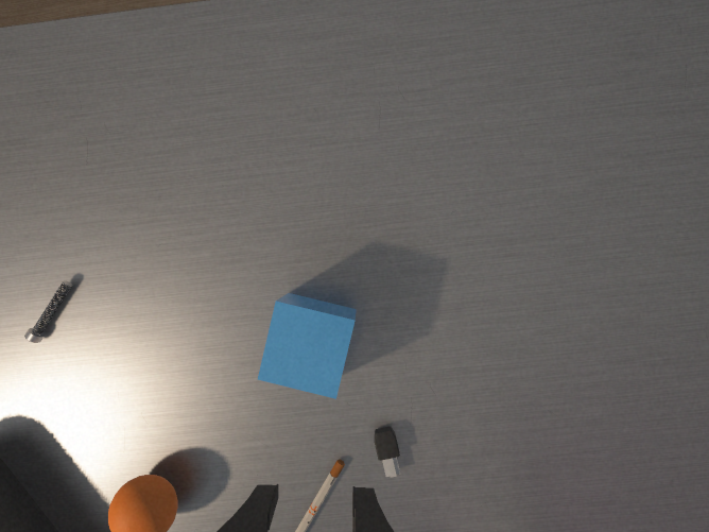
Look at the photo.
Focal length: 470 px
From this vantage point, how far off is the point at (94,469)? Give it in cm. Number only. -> 38.1
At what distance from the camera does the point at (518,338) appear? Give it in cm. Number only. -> 37.0
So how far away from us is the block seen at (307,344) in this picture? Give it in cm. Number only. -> 31.7
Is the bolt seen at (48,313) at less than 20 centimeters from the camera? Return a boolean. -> false
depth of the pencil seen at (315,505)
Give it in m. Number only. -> 0.372
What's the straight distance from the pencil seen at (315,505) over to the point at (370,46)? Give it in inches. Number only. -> 14.3
